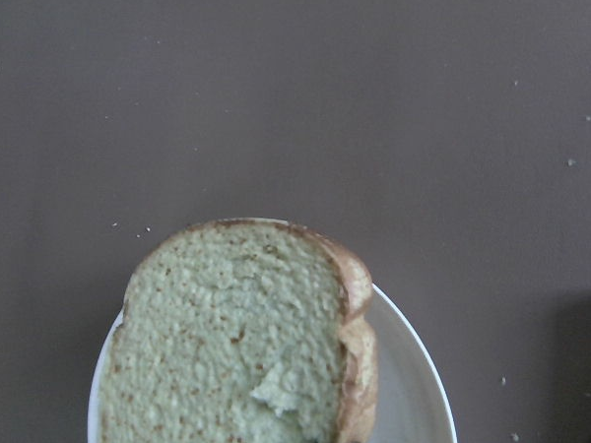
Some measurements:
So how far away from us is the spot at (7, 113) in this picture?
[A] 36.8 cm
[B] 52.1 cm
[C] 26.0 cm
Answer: [A]
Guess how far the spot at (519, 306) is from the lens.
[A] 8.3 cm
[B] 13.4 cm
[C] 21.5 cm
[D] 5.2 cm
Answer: [C]
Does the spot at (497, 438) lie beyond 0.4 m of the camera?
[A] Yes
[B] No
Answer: [B]
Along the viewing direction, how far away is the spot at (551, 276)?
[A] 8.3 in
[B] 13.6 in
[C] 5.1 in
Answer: [A]
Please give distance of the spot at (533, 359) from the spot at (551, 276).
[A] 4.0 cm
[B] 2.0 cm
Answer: [A]
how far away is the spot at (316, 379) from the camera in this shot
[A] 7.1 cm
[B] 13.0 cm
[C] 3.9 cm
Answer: [B]
